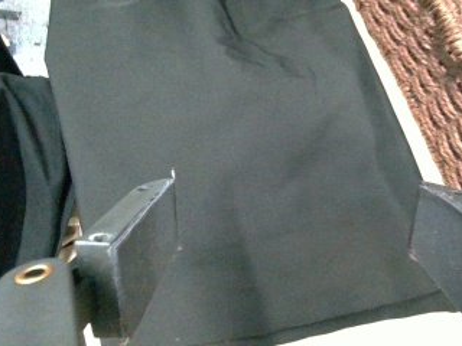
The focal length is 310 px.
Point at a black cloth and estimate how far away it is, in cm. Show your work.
Position in the image: (223, 91)
Edge pixels: (77, 192), (398, 123)
Apparent span = √((398 − 77)² + (192 − 123)²) = 328 px
Real span ≈ 20.3 cm
Distance = focal length × real span ÷ apparent span = 310 × 20.3 ÷ 328 = 19.2 cm
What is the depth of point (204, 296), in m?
0.16
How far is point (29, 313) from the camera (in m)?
0.05
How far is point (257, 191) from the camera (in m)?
0.18
